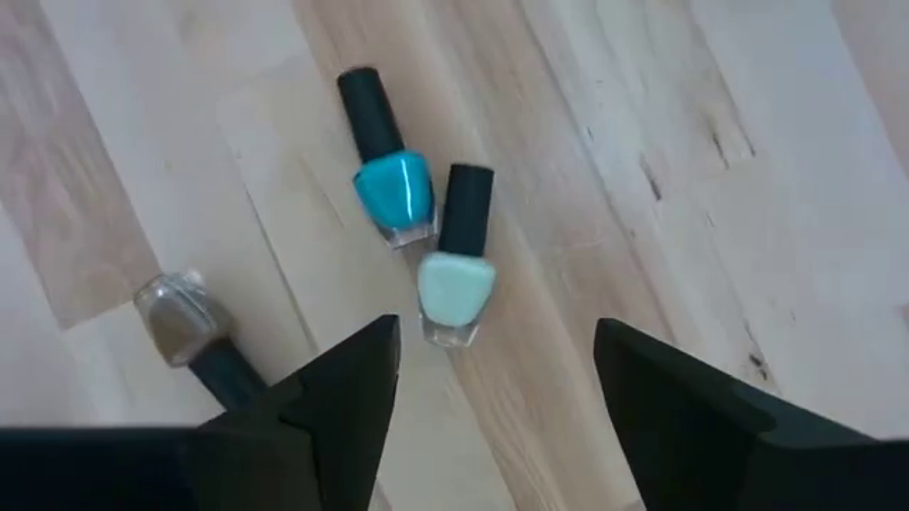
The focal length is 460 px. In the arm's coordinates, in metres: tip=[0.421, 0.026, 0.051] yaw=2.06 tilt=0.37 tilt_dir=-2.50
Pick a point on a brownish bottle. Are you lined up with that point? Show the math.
Brownish bottle: pixel (178, 320)
Spot straight below the gripper: (491, 308)
Error right in the picture ≈ -0.111 m
Error up in the picture ≈ -0.003 m
Picture right, in the arm's axes = (cos(yaw), sin(yaw)) = (cos(2.06), sin(2.06)) = (-0.470, 0.883)
Picture up, in the arm's axes = (-sin(yaw), cos(yaw)) = (-0.883, -0.470)
Move = error right × picture right + error up × picture up = -0.111 × (-0.470, 0.883) + (-0.003) × (-0.883, -0.470) = (0.055, -0.097) m
Goal = tip + move = (0.421, 0.026) + (0.055, -0.097) = (0.476, -0.071) m
Length of the move = √(0.055² + (-0.097)²) = 0.112 m
Lined up (within 0.02 m)? 0.112 ≥ 0.02, so no
